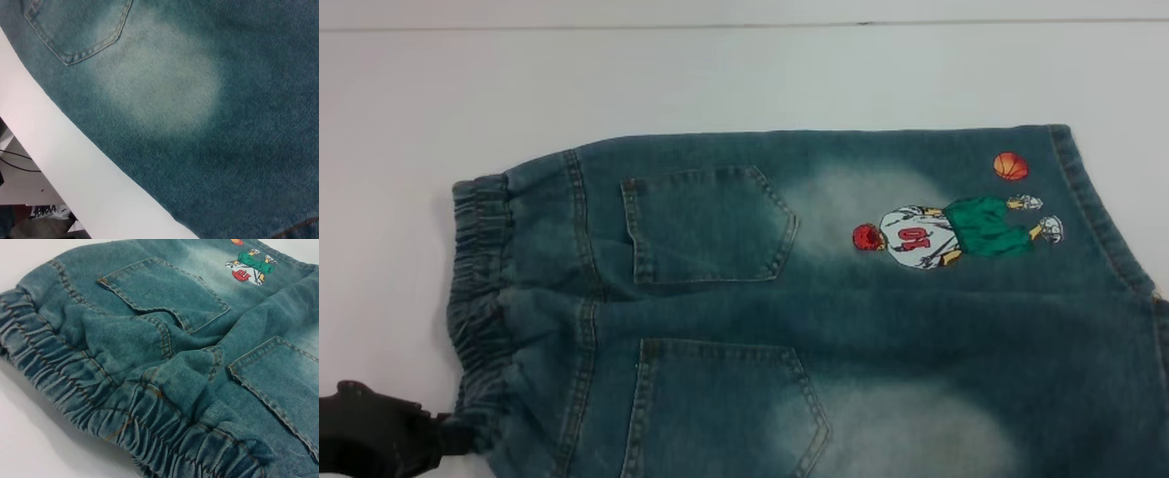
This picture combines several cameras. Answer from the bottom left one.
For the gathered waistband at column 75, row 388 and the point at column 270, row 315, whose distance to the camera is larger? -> That's the point at column 270, row 315.
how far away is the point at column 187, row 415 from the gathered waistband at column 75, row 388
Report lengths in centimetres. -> That's roughly 8.4 centimetres.
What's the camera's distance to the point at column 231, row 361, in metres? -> Roughly 0.293 metres.
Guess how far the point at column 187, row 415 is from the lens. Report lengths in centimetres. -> It's 22.5 centimetres away.
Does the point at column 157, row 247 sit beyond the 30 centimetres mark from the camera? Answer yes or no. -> yes
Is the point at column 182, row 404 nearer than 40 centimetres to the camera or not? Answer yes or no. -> yes
